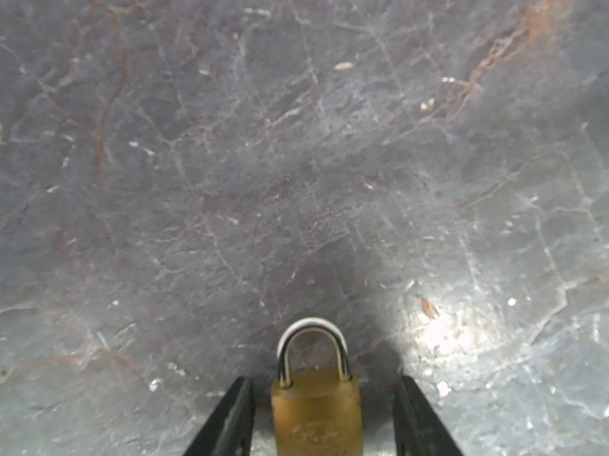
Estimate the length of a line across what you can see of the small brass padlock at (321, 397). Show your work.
Physical size ≈ 2.5 cm
Edge pixels: (271, 403), (360, 393)
Apparent size = √((360 - 271)² + (403 - 393)²) = 90 px
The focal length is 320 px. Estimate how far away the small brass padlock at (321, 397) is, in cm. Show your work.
Distance from the camera = focal length · physical size / apparent size = 320 · 2.5 / 90 = 8.9 cm
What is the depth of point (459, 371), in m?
0.10
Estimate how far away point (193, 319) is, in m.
0.09
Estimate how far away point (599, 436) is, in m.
0.10
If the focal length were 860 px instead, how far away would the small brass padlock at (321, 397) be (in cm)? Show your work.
Distance from the camera = focal length · physical size / apparent size = 860 · 2.5 / 90 = 23.9 cm
